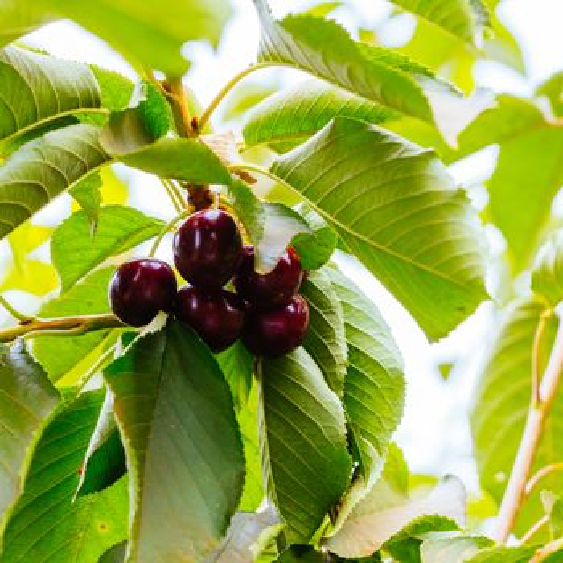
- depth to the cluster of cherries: 0.50 m
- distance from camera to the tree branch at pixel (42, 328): 0.54 m
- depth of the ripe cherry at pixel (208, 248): 0.49 m
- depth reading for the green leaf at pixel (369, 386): 0.53 m
